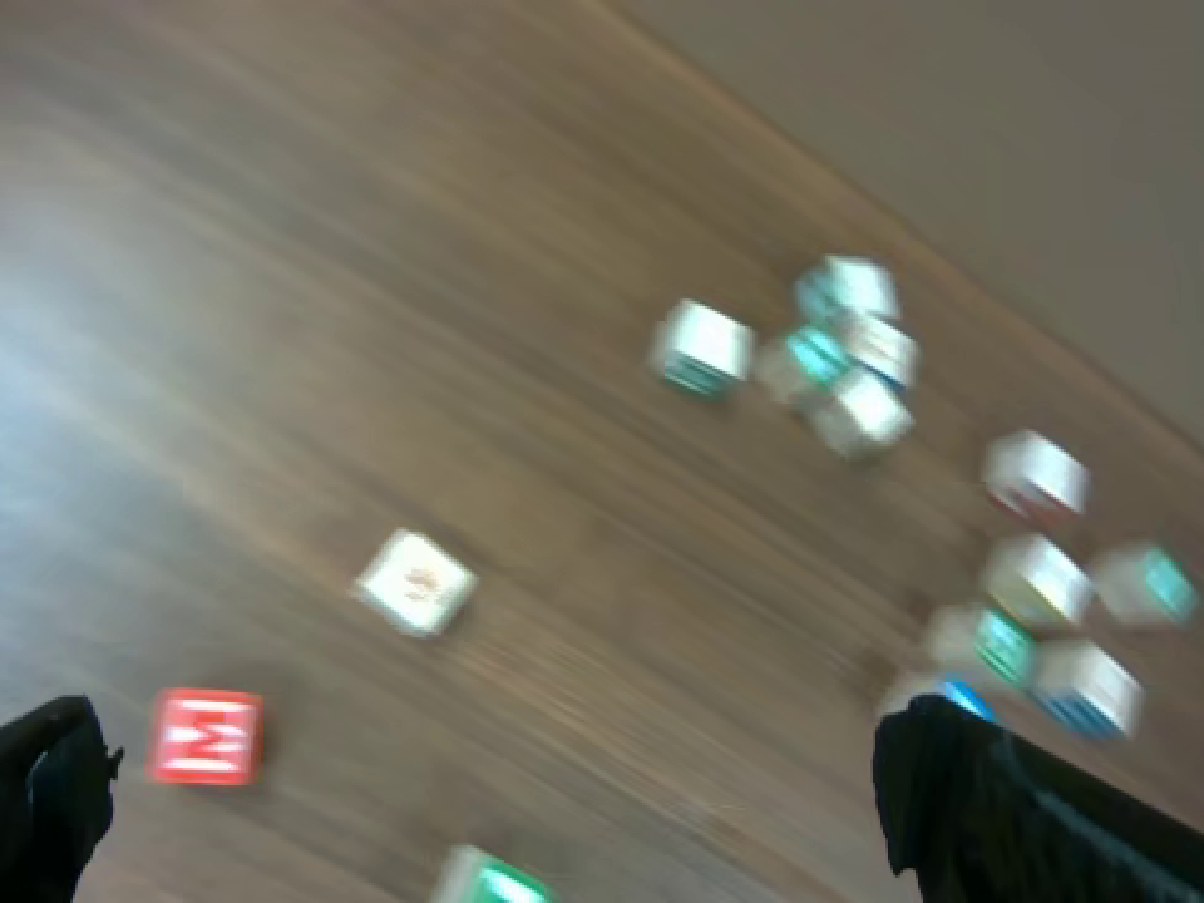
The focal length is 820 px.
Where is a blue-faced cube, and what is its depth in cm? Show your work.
Pixel: (701, 339)
Opposite edges: (685, 386), (721, 315)
Size in pixels = sqrt((721 - 685)^2 + (386 - 315)^2) = 80 px
Actual size ≈ 3.9 cm
Depth = focal length * actual size / size in pixels = 820 * 3.9 / 80 = 40.0 cm
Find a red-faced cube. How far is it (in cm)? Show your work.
Pixel: (206, 728)
Opposite edges: (153, 733), (256, 740)
Size in pixels = sqrt((256 - 153)^2 + (740 - 733)^2) = 103 px
Actual size ≈ 3.4 cm
Depth = focal length * actual size / size in pixels = 820 * 3.4 / 103 = 27.1 cm
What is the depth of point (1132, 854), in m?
0.061
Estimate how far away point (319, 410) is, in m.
0.359
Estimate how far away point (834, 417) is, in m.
0.425
